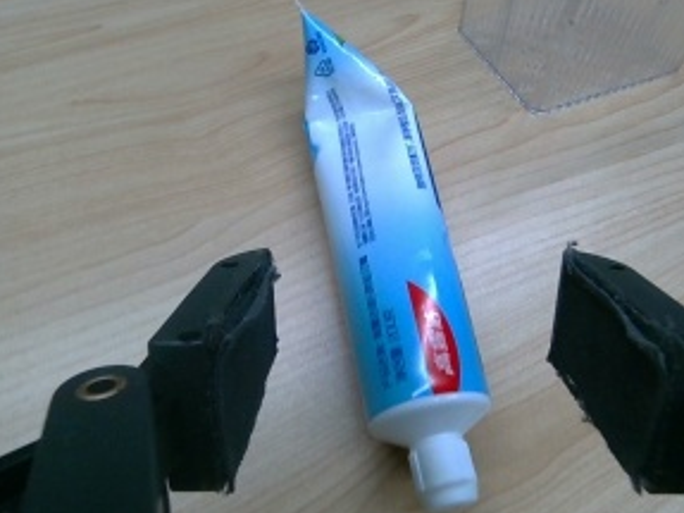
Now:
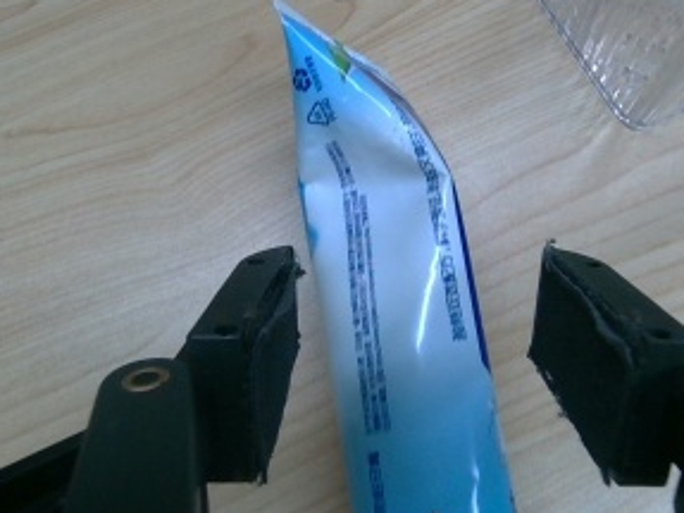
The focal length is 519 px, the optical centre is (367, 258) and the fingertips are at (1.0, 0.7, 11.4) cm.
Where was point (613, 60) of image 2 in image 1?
[517, 68]
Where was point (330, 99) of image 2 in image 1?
[331, 58]
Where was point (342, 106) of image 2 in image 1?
[338, 63]
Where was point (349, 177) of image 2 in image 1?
[341, 113]
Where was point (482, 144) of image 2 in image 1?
[433, 119]
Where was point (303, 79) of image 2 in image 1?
[314, 46]
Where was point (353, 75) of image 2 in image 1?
[347, 47]
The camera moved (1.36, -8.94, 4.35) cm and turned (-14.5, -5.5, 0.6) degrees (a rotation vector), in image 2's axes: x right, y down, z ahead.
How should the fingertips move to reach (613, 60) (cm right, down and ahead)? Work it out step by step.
Match in image 1: (517, 68)
Lens distortion: small
Without the rotation = (517, 68) rotated by (14.5, 5.5, -0.6) degrees = (596, -113)
Disparity in y = -113 − 60 = -173 px
Pixels from centre = -113 − 258 = -371 px
Depth = (focal length × move down − pixels from centre × move ahead) / disparity = (519 × (-8.94) − (-371) × 4.35) / (-173) = (-4639.86 − (-1613.85)) / (-173) = -3026.01 / (-173) = 17.5 cm
Right of the camera = (x − centre x) × depth / focal length = (613 − 367) × 17.5 / 519 = 8.3 cm
Down from the camera = (y − centre y) × depth / focal length = (60 − 258) × 17.5 / 519 = -6.7 cm
Offset = (right, down, depth) − fingertips = (8.3, -6.7, 17.5) − (1.0, 0.7, 11.4) = (7.3, -7.4, 6.1) cm
Is that point where the fingertips would close? no
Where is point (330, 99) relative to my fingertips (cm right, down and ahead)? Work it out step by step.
Match in image 1: (331, 58)
Lens distortion: small
Without the rotation = (331, 58) rotated by (14.5, 5.5, -0.6) degrees = (376, -112)
Disparity in y = -112 − 99 = -211 px
Pixels from centre = -112 − 258 = -370 px
Depth = (focal length × move down − pixels from centre × move ahead) / disparity = (519 × (-8.94) − (-370) × 4.35) / (-211) = (-4639.86 − (-1609.5)) / (-211) = -3030.36 / (-211) = 14.4 cm
Right of the camera = (x − centre x) × depth / focal length = (330 − 367) × 14.4 / 519 = -1.0 cm
Down from the camera = (y − centre y) × depth / focal length = (99 − 258) × 14.4 / 519 = -4.4 cm
Offset = (right, down, depth) − fingertips = (-1.0, -4.4, 14.4) − (1.0, 0.7, 11.4) = (-2.0, -5.1, 3.0) cm
Is that point where the fingertips would close? no
